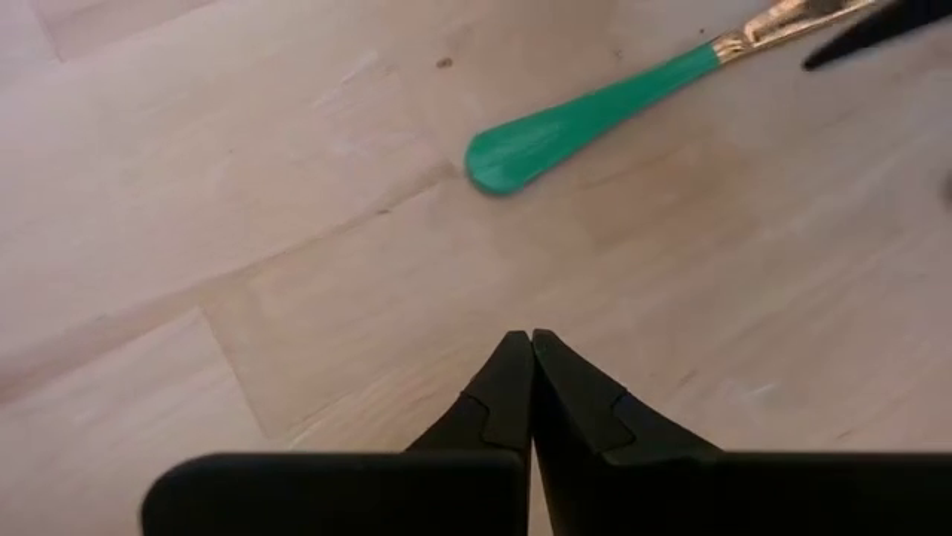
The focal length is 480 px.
hand-frame displacement to the teal handle:
right 0.5 cm, up 4.0 cm, forward 6.3 cm
